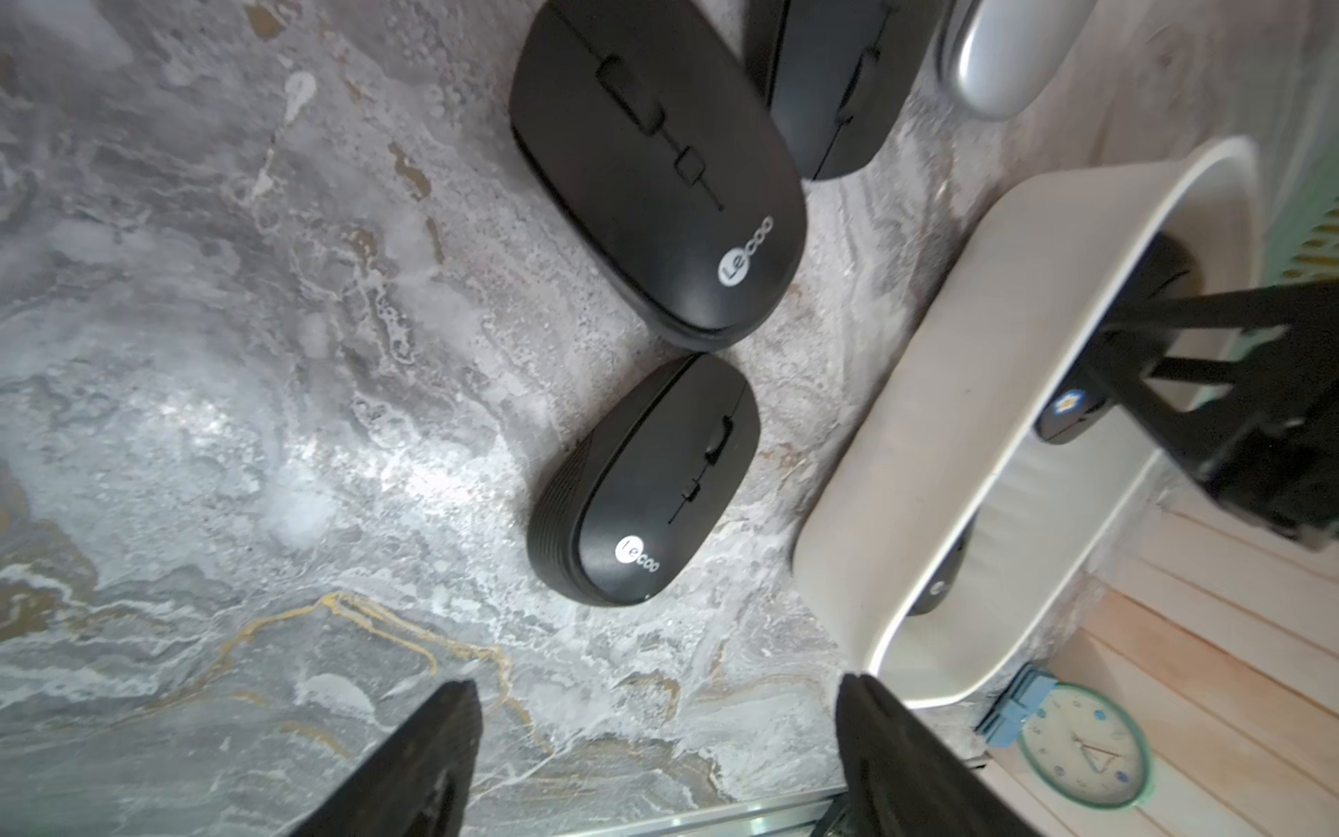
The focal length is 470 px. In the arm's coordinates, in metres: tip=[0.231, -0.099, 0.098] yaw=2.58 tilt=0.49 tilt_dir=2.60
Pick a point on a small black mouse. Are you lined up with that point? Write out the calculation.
Small black mouse: pixel (634, 498)
Where the gripper would land: (560, 518)
Error right in the image ≈ 0.023 m
Error up in the image ≈ 0.004 m
Image right, in the arm's axes = (cos(yaw), sin(yaw)) = (cos(2.58), sin(2.58)) = (-0.846, 0.533)
Image up, in the arm's axes = (-sin(yaw), cos(yaw)) = (-0.533, -0.846)
Move = error right * image right + error up * image up = 0.023 * (-0.846, 0.533) + 0.004 * (-0.533, -0.846) = (-0.022, 0.009) m
Target = tip + move = (0.231, -0.099) + (-0.022, 0.009) = (0.209, -0.090) m
Distance to move = sqrt((-0.022)^2 + 0.009^2) = 0.024 m
Lined up (within 0.02 m)? 0.024 >= 0.02, so no
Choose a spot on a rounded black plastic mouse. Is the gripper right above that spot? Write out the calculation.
Rounded black plastic mouse: pixel (848, 54)
Where the gripper would land: (560, 518)
Error right in the image ≈ 0.090 m
Error up in the image ≈ 0.117 m
Image right, in the arm's axes = (cos(yaw), sin(yaw)) = (cos(2.58), sin(2.58)) = (-0.846, 0.533)
Image up, in the arm's axes = (-sin(yaw), cos(yaw)) = (-0.533, -0.846)
Move = error right * image right + error up * image up = 0.090 * (-0.846, 0.533) + 0.117 * (-0.533, -0.846) = (-0.139, -0.051) m
Target = tip + move = (0.231, -0.099) + (-0.139, -0.051) = (0.092, -0.150) m
Distance to move = sqrt((-0.139)^2 + (-0.051)^2) = 0.148 m
Lined up (within 0.02 m)? 0.148 >= 0.02, so no
